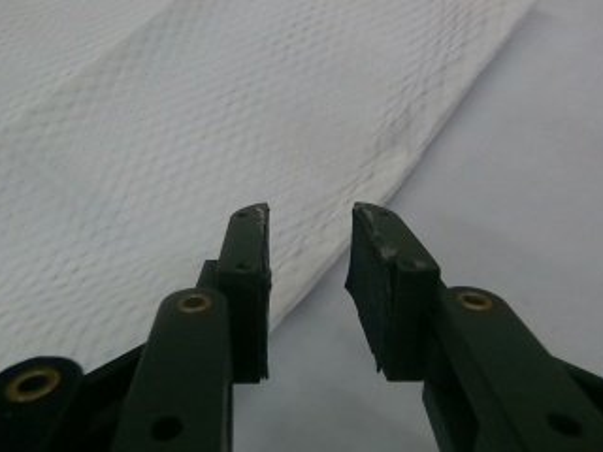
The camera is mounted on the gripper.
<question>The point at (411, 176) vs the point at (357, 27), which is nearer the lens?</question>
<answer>The point at (411, 176).</answer>
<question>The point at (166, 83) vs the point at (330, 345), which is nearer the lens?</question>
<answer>The point at (330, 345).</answer>
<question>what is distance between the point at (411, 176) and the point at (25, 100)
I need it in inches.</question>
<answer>Approx. 7.6 inches.</answer>
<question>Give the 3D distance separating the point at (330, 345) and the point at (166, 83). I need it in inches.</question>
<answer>Approx. 5.7 inches.</answer>
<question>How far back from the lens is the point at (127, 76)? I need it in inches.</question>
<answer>Approx. 7.9 inches.</answer>
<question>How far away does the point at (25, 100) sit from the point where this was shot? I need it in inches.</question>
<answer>Approx. 8.0 inches.</answer>
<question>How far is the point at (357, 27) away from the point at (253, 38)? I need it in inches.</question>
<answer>Approx. 2.0 inches.</answer>
